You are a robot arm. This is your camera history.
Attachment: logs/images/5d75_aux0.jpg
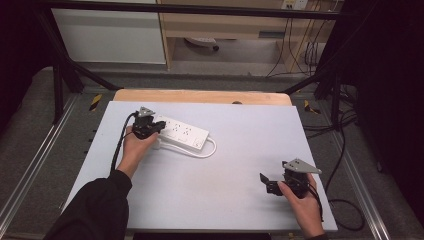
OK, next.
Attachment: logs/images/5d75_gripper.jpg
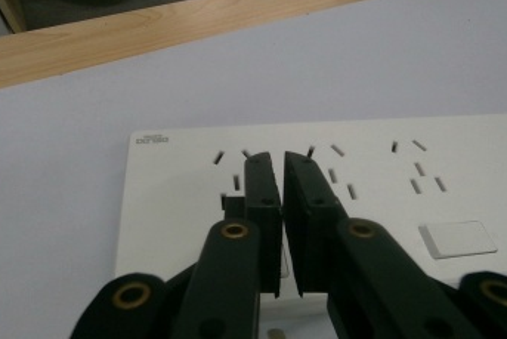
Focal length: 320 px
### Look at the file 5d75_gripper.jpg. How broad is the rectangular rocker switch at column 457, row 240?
1.4 centimeters.

